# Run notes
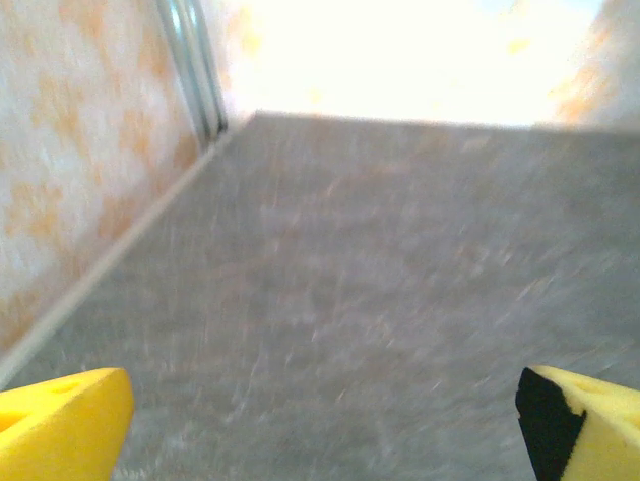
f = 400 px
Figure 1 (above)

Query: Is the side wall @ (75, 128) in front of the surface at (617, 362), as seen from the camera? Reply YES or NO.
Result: NO
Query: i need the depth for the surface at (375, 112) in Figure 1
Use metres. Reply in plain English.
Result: 0.478 m or so.
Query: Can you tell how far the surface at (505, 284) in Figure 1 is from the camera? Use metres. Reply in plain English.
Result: Around 0.272 m.
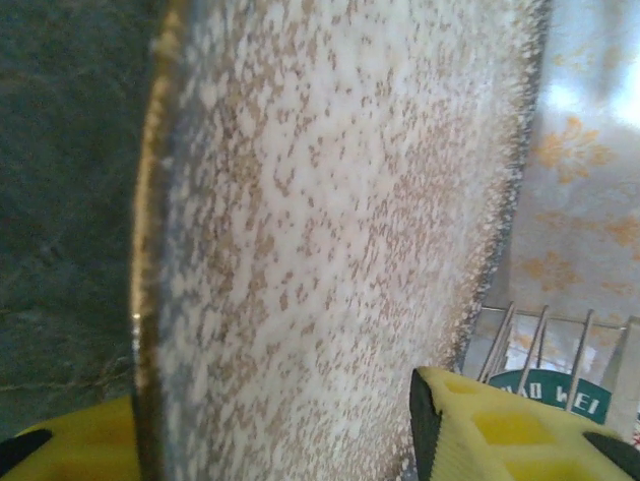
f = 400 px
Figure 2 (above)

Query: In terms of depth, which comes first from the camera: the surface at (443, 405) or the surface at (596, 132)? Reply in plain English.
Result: The surface at (443, 405) is nearer.
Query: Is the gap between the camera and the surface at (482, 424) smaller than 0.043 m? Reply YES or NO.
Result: NO
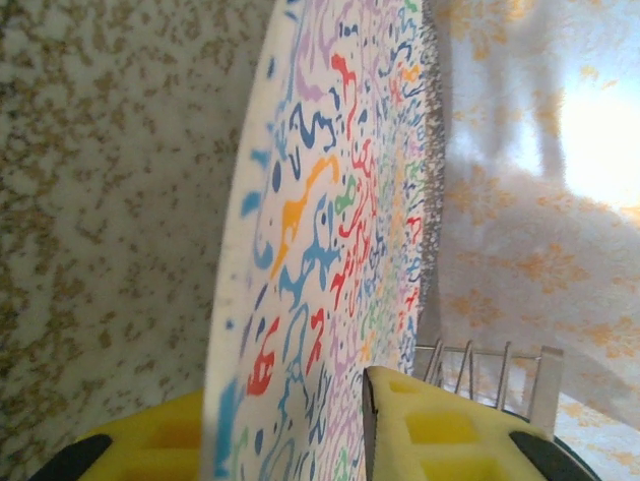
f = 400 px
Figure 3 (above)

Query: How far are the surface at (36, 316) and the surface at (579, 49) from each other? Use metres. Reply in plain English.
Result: About 0.292 m apart.
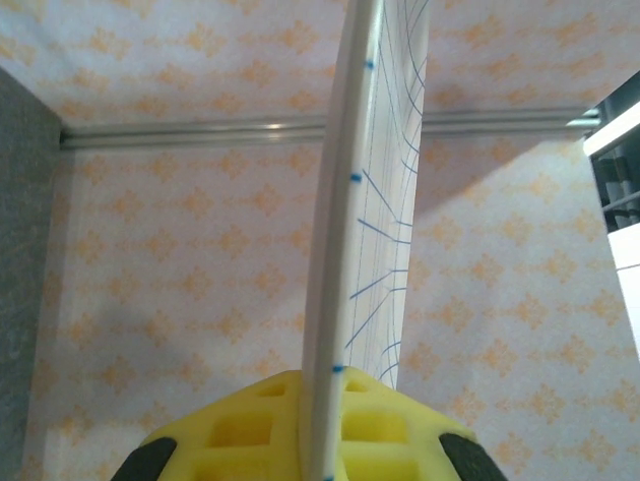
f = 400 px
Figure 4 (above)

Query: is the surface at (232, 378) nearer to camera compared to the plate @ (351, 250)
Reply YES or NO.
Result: NO
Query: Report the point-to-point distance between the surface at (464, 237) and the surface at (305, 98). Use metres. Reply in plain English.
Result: 0.357 m
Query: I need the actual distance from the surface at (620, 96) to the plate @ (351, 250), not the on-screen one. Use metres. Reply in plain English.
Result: Around 3.054 m.
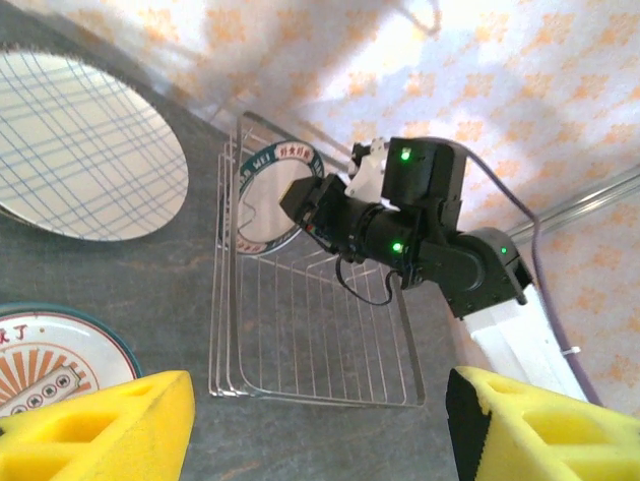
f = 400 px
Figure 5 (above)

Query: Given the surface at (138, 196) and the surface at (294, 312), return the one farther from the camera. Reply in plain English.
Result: The surface at (294, 312) is further.
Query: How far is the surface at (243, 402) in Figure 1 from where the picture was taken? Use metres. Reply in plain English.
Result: Maybe 0.225 m.
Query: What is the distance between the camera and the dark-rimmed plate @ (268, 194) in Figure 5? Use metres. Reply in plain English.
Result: 0.553 m or so.
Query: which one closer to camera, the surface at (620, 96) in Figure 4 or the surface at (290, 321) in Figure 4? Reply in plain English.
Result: Pretty sure it's the surface at (290, 321) in Figure 4.
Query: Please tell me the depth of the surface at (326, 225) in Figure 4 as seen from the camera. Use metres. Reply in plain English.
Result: The surface at (326, 225) in Figure 4 sits about 0.068 m away.
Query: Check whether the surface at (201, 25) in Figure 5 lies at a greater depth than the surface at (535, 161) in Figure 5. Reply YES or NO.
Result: NO
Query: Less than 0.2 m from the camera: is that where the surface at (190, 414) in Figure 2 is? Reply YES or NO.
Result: YES
